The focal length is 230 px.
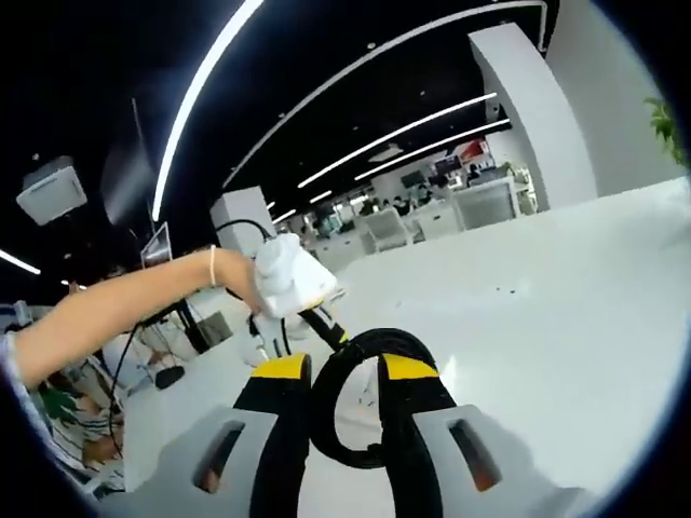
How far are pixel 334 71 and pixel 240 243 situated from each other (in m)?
3.427

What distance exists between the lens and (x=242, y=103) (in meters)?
2.202

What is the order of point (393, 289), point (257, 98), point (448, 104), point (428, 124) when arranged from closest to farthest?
point (393, 289)
point (257, 98)
point (448, 104)
point (428, 124)

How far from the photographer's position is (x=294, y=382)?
81 mm

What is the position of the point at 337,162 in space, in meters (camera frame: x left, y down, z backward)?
(0.151, -2.159, -4.858)

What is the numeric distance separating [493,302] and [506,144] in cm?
507.3

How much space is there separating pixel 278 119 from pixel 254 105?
529 millimetres

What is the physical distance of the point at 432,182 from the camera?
4.551 meters

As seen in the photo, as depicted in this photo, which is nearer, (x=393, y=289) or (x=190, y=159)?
(x=393, y=289)

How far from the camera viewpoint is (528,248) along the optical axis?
0.434 meters

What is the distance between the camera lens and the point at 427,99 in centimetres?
322.3

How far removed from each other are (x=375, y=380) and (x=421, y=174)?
508.8 cm

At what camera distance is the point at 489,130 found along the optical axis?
364.9 centimetres

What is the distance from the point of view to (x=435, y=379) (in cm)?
8.1

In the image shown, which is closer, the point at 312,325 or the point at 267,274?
the point at 267,274

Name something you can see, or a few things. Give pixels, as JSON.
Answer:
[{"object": "coiled black cable", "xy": [373, 342]}, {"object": "white desk", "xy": [541, 301]}]

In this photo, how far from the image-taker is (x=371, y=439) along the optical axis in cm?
17.0

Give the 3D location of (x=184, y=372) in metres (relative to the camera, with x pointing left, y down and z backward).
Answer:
(0.413, 0.297, -0.427)
